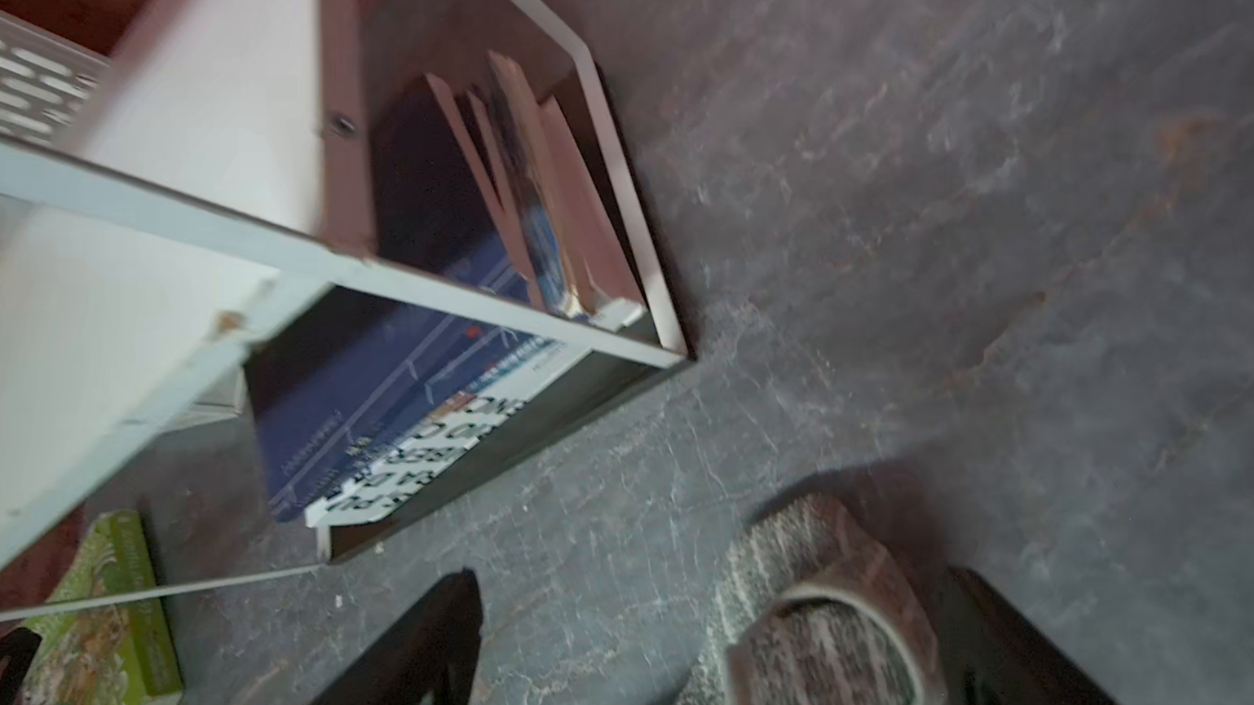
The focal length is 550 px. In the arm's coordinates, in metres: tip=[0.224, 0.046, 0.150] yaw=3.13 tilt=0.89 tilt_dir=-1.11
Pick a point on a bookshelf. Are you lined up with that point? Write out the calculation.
Bookshelf: at (190, 68)
Where the gripper would land if lowered vertically: (879, 537)
Gap right in the image ~ -0.201 m
Gap up in the image ~ 0.154 m
Image right, in the arm's axes = (cos(yaw), sin(yaw)) = (cos(3.13), sin(3.13)) = (-1.000, 0.012)
Image up, in the arm's axes = (-sin(yaw), cos(yaw)) = (-0.012, -1.000)
Move = gap right * image right + gap up * image up = -0.201 * (-1.000, 0.012) + 0.154 * (-0.012, -1.000) = (0.199, -0.156) m
Target = tip + move = (0.224, 0.046) + (0.199, -0.156) = (0.423, -0.110) m
Distance to move = sqrt(0.199**2 + (-0.156)**2) = 0.253 m
Lined up (within 0.02 m)? 0.253 >= 0.02, so no
